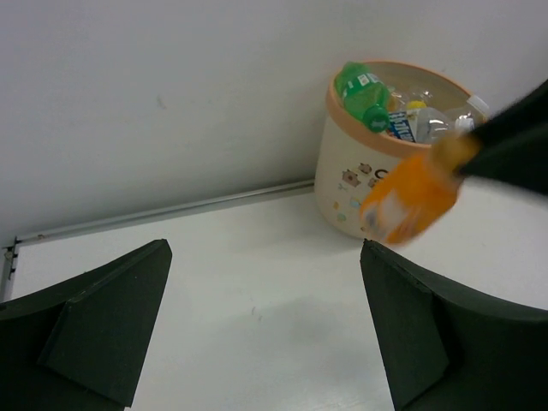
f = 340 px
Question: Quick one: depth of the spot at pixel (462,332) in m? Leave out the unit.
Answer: 0.069

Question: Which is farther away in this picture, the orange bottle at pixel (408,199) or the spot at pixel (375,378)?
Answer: spot at pixel (375,378)

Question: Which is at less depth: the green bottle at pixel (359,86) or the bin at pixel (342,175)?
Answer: green bottle

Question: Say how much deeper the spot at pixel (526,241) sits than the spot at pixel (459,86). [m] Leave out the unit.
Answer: 0.119

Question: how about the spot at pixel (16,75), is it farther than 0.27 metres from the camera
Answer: Yes.

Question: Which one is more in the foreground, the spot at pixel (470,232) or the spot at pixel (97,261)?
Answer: spot at pixel (97,261)

